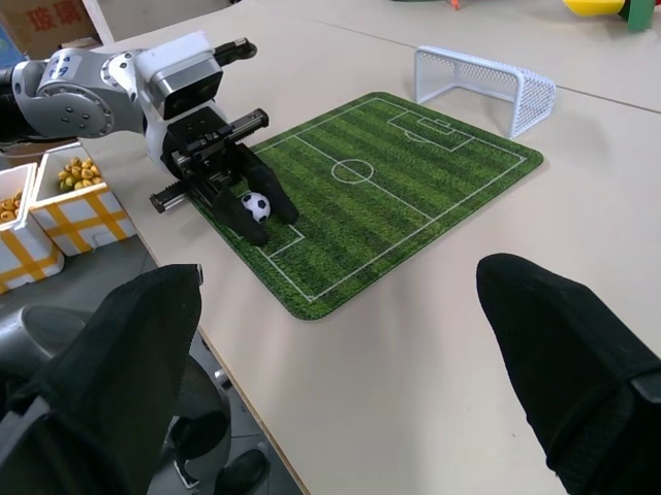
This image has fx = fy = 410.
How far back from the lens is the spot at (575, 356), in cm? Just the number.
6.6

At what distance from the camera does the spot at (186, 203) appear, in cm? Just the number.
33.8

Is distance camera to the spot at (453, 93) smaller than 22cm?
no

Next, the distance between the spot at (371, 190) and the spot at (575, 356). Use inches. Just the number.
10.2

